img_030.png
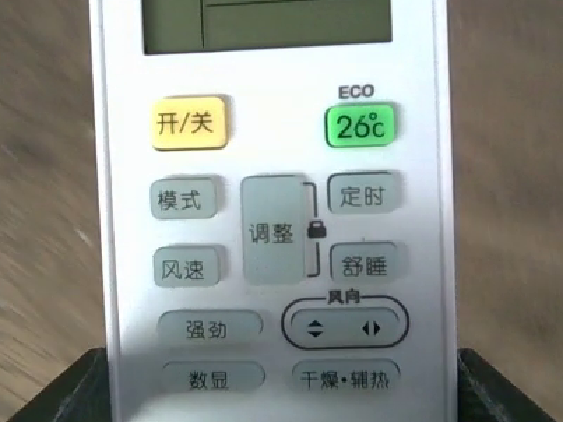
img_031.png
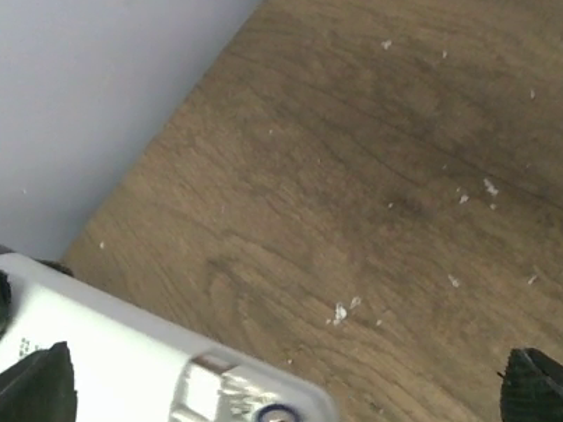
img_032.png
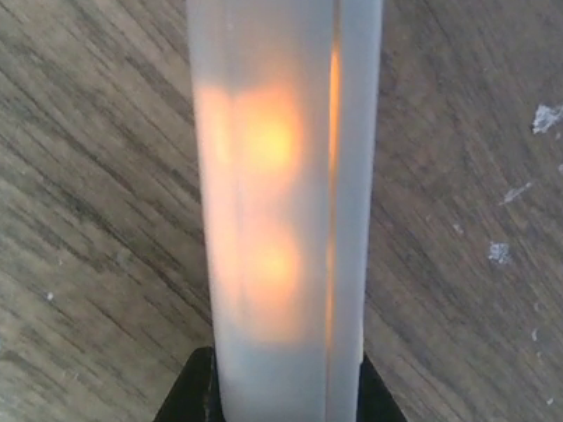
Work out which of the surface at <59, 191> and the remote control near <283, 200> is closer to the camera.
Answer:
Pretty sure it's the remote control near <283, 200>.
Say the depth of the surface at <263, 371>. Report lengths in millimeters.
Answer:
Roughly 67 mm from the viewpoint.
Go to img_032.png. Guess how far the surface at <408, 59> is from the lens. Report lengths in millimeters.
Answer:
I'd say 141 mm.
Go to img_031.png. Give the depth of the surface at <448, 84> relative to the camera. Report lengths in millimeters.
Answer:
The surface at <448, 84> sits about 431 mm away.
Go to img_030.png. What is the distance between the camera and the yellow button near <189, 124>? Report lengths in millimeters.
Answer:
Approximately 85 mm.
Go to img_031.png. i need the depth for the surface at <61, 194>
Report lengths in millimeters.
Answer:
The depth is 688 mm.
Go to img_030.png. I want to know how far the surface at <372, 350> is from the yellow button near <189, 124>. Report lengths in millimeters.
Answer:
About 45 mm.
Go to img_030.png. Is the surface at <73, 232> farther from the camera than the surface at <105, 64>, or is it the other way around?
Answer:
The more distant is the surface at <73, 232>.
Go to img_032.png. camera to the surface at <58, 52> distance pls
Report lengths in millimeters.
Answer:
109 mm or so.
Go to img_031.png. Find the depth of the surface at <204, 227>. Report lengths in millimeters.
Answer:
Around 525 mm.
